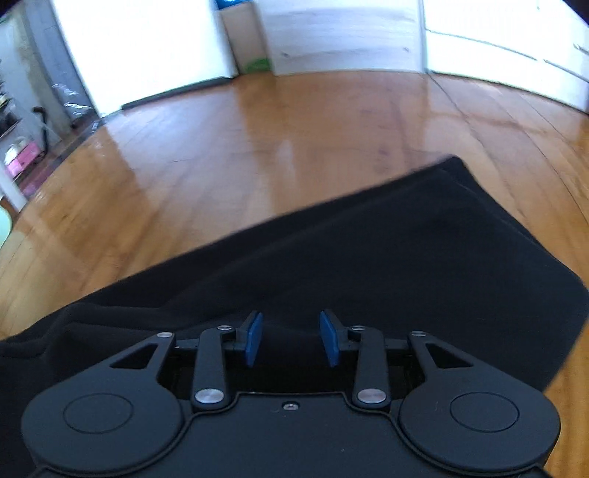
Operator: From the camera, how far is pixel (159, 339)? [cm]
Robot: 8.3 cm.
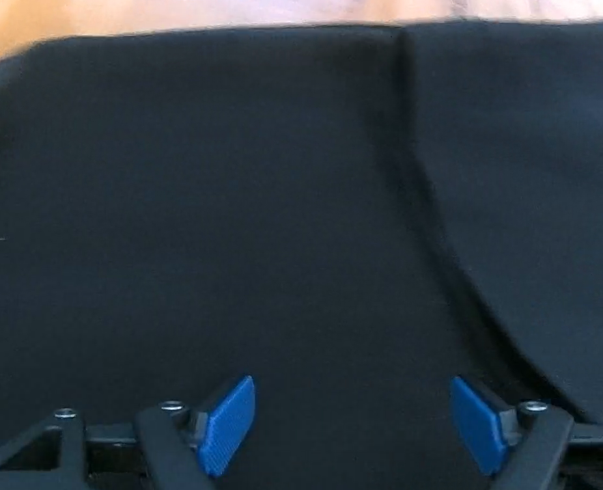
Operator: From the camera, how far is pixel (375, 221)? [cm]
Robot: 21.5 cm.
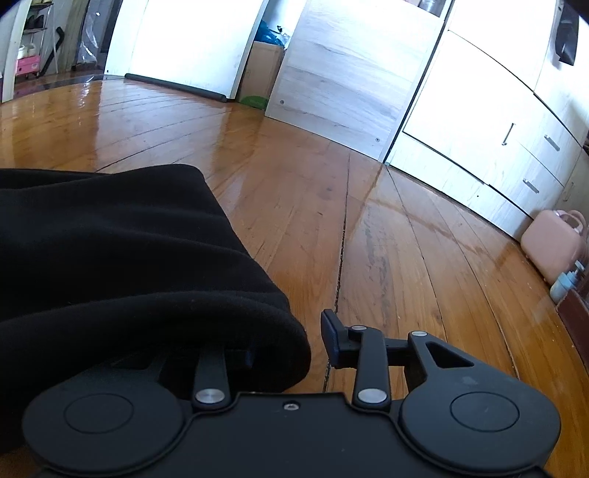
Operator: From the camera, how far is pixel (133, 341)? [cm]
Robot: 7.1 cm.
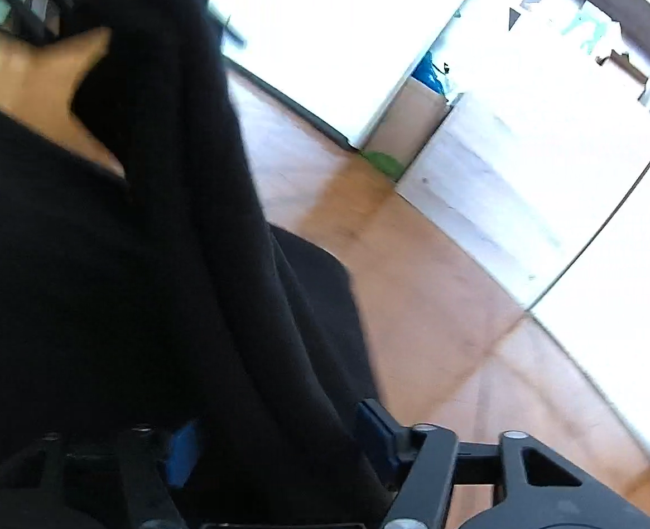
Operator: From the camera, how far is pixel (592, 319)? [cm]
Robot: 82.2 cm.
